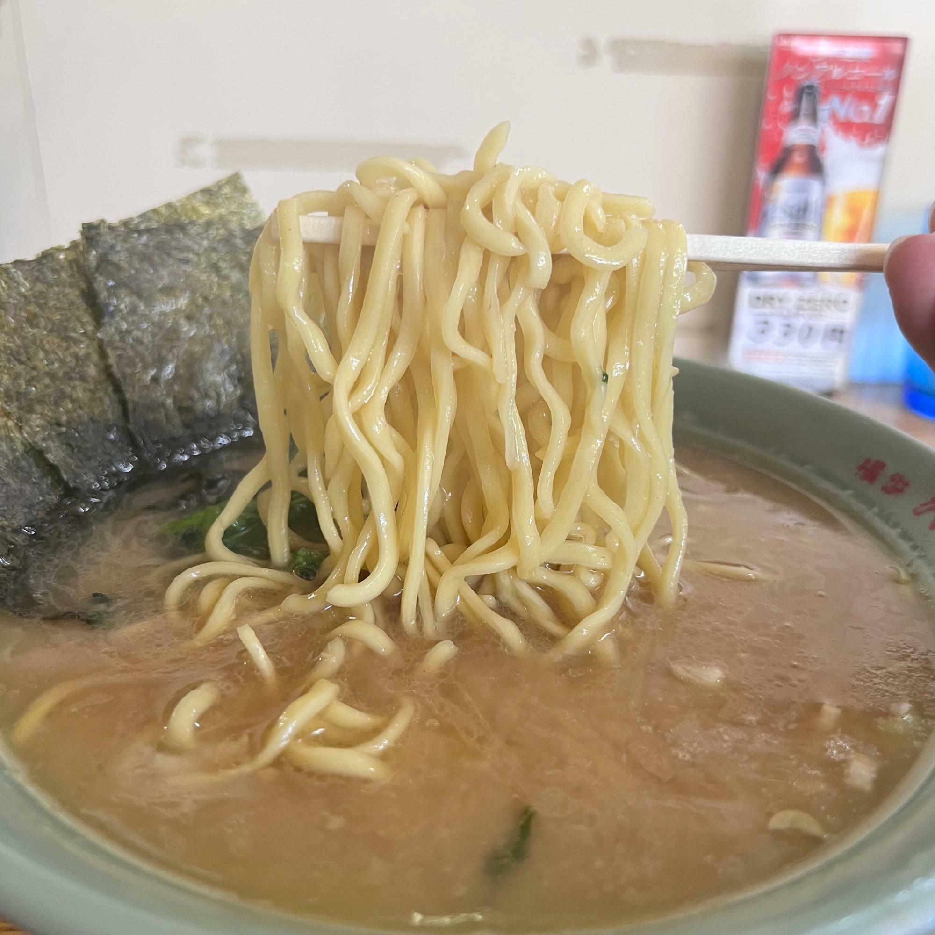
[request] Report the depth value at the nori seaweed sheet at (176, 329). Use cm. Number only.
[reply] 29.5
